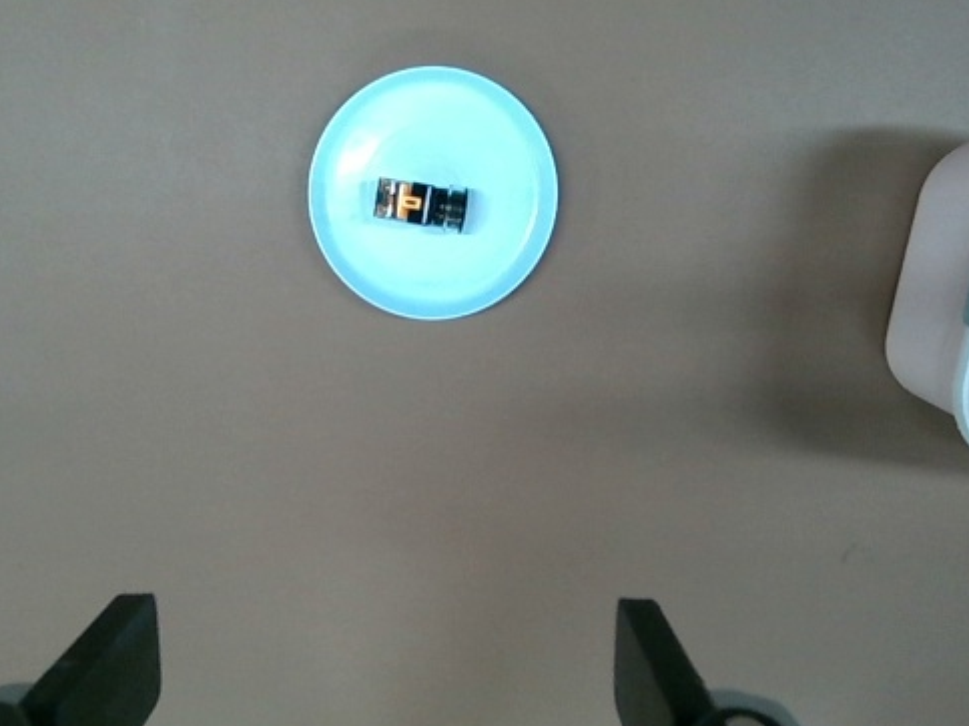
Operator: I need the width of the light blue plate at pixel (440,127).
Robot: It's about 7.2 inches across.
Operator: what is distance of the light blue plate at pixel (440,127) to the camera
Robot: Maybe 22.9 inches.
